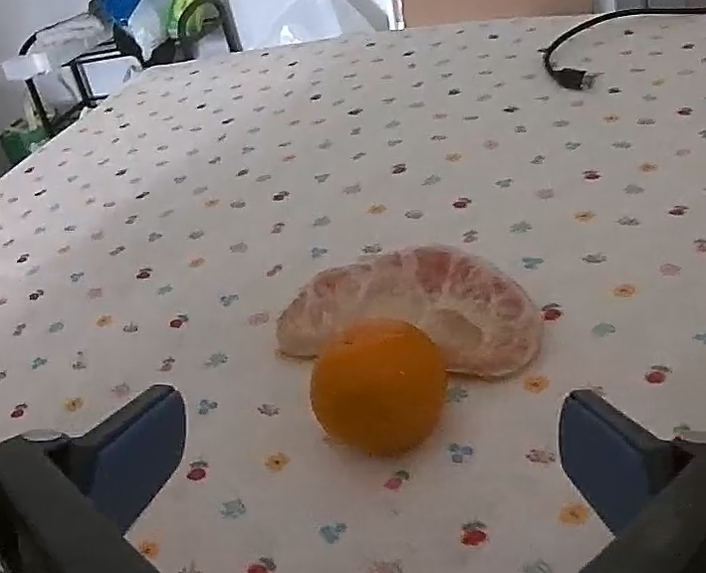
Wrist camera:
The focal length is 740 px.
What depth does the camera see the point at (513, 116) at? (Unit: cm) 35.7 centimeters.
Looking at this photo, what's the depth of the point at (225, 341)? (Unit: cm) 27.0 centimeters.
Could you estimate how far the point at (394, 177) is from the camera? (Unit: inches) 13.2 inches.
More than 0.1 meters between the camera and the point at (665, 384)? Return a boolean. True
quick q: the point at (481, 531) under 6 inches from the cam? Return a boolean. False
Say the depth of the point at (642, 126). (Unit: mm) 322 millimeters.
